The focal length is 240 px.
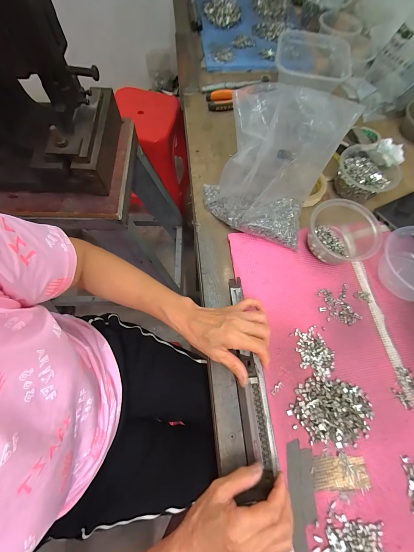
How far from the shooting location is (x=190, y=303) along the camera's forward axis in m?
0.360

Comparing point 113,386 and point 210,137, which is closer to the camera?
point 113,386

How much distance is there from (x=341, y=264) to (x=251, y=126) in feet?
0.930

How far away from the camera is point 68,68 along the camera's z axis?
0.395 m

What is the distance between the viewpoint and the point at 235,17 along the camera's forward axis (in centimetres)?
69.1

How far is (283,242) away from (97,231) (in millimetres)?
433

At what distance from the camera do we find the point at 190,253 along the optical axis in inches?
44.76

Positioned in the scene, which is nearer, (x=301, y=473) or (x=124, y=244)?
(x=301, y=473)

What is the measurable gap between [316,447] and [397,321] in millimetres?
242

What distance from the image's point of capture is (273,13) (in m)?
0.708

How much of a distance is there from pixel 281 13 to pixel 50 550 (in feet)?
5.310

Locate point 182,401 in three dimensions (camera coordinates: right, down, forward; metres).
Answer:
(-0.055, 0.280, 0.526)

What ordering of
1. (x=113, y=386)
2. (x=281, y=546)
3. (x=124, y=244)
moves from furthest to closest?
1. (x=124, y=244)
2. (x=113, y=386)
3. (x=281, y=546)

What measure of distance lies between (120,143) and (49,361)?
1.648 ft

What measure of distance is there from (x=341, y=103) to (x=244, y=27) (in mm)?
652

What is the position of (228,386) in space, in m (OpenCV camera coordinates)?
(0.034, 0.170, 0.361)

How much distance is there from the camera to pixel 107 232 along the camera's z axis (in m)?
0.575

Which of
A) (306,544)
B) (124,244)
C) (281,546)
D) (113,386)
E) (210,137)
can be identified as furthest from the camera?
(124,244)

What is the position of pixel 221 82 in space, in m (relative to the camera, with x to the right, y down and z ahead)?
(0.037, -0.494, 0.599)

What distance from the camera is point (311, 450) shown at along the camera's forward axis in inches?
12.80

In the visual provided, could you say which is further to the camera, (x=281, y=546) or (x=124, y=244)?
(x=124, y=244)

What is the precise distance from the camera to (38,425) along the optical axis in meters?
0.233

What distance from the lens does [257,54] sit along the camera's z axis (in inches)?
25.67
